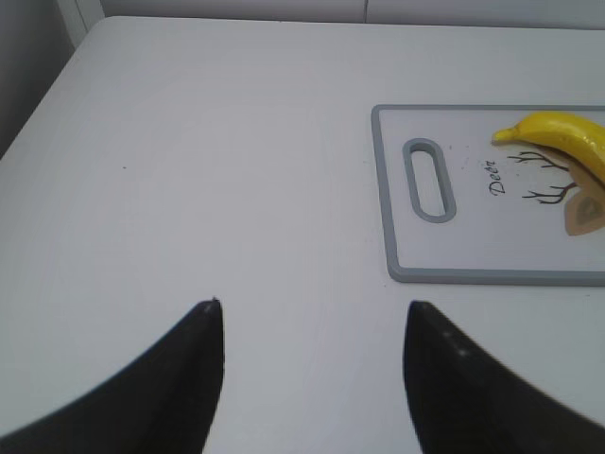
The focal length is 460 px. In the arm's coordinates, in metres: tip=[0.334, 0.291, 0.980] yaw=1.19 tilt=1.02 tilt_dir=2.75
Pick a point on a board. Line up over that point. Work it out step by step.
Board: pixel (397, 270)
Where the gripper would land: below the image
Gap right in the image ≈ 0.078 m
Gap up in the image ≈ 0.153 m
Image right, in the arm's axes = (cos(yaw), sin(yaw)) = (cos(1.19), sin(1.19)) = (0.372, 0.928)
Image up, in the arm's axes = (-sin(yaw), cos(yaw)) = (-0.928, 0.372)
Move = gap right × image right + gap up × image up = 0.078 × (0.372, 0.928) + 0.153 × (-0.928, 0.372) = (-0.113, 0.129) m
Goal = tip + move = (0.334, 0.291) + (-0.113, 0.129) = (0.221, 0.420) m
Length of the move = √((-0.113)² + 0.129²) = 0.171 m
Lined up before moving (within 0.02 m)? 0.171 ≥ 0.02, so no
